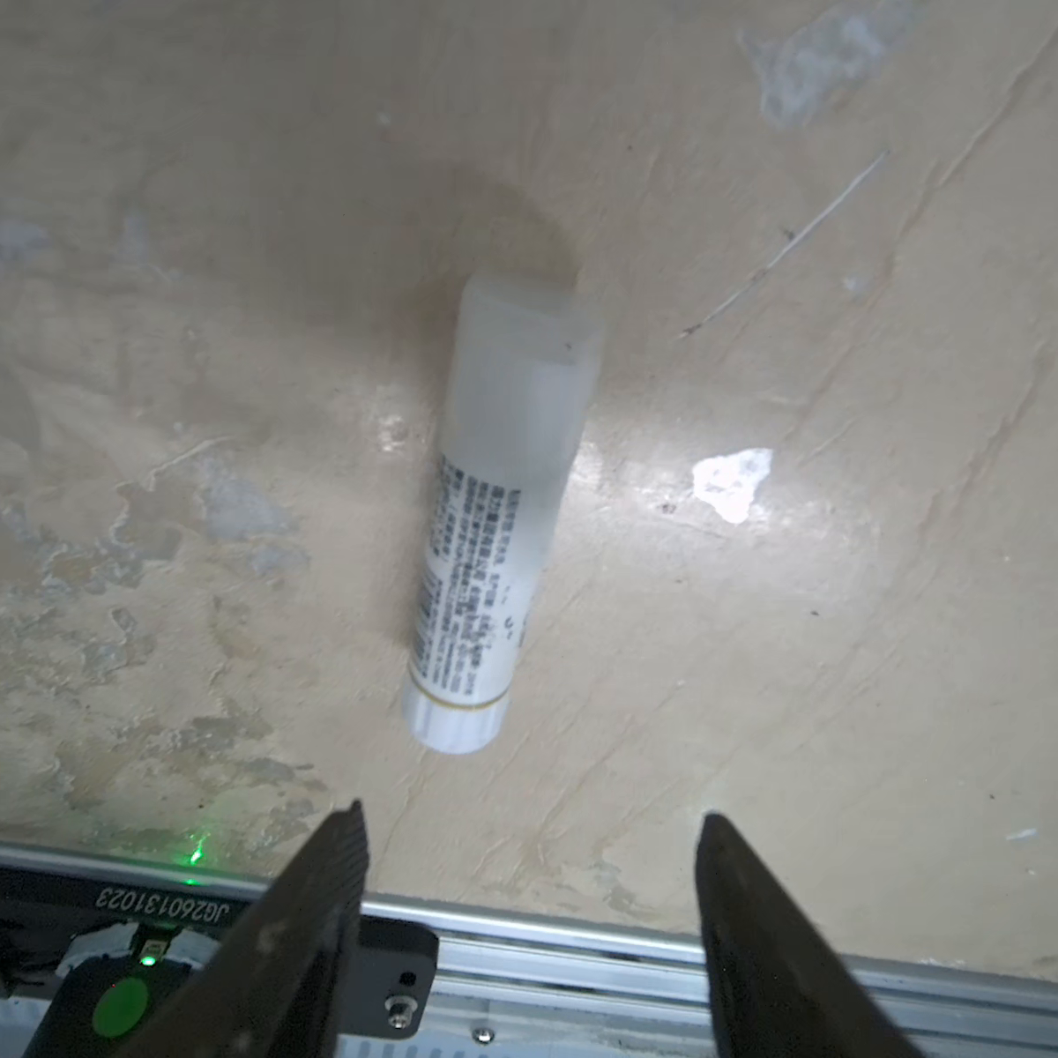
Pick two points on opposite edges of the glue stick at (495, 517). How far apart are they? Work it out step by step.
True size ≈ 2.3 cm
Edges: (434, 506), (555, 528)
Apparent size = sqrt((555 - 434)^2 + (528 - 506)^2) = 123 px
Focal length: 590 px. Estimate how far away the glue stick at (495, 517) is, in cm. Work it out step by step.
Distance = focal length * true size / apparent size = 590 * 2.3 / 123 = 11.0 cm
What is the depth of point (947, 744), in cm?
17.2
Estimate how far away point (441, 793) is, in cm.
18.5
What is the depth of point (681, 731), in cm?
17.0
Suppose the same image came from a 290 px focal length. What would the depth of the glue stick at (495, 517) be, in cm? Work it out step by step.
Distance = focal length * true size / apparent size = 290 * 2.3 / 123 = 5.4 cm
